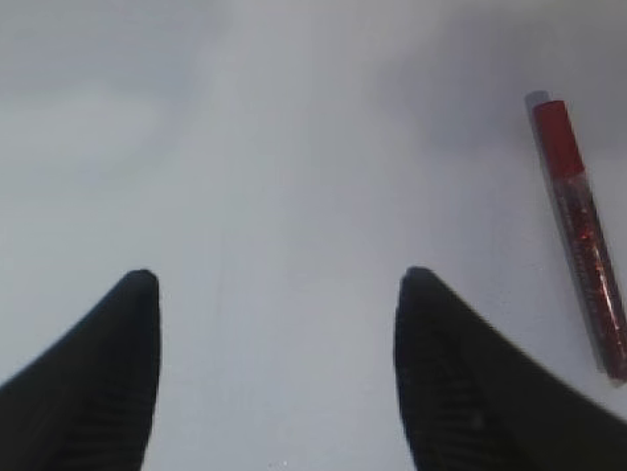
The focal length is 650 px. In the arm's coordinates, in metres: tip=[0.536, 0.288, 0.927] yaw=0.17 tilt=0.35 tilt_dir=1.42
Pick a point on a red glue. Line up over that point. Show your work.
Red glue: pixel (584, 236)
Where the gripper would land: (231, 203)
Error right in the image ≈ 0.150 m
Error up in the image ≈ -0.013 m
Image right, in the arm's axes = (cos(yaw), sin(yaw)) = (cos(0.17), sin(0.17)) = (0.986, 0.169)
Image up, in the arm's axes = (-sin(yaw), cos(yaw)) = (-0.169, 0.986)
Move = error right · image right + error up · image up = 0.150 · (0.986, 0.169) + (-0.013) · (-0.169, 0.986) = (0.150, 0.013) m
New position = tip + move = (0.536, 0.288) + (0.150, 0.013) = (0.686, 0.301) m
Length of the move = √(0.150² + 0.013²) = 0.151 m
Lined up already (within 0.02 m)? 0.151 ≥ 0.02, so no
